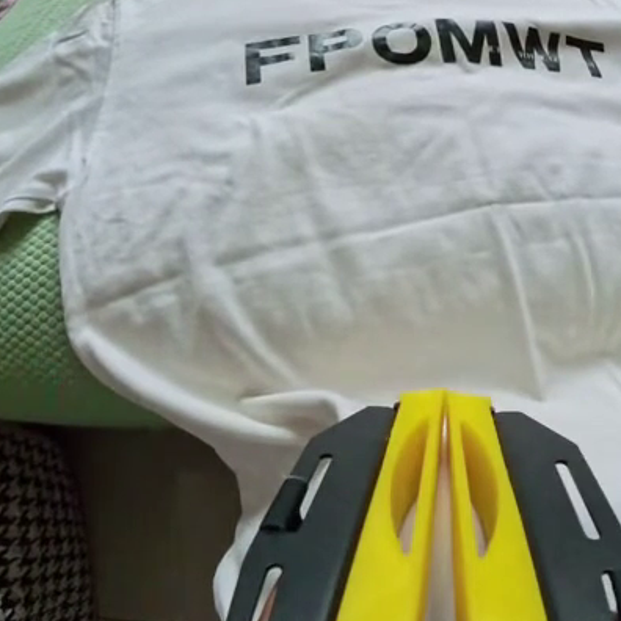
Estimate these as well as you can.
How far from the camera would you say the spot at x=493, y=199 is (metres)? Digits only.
0.273

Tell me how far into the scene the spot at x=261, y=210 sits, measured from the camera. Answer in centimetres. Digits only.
29.2

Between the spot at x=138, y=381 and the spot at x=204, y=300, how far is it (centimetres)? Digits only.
6.6

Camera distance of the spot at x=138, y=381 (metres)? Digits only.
0.279

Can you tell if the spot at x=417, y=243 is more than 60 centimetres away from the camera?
No.

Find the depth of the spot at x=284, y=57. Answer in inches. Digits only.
13.3

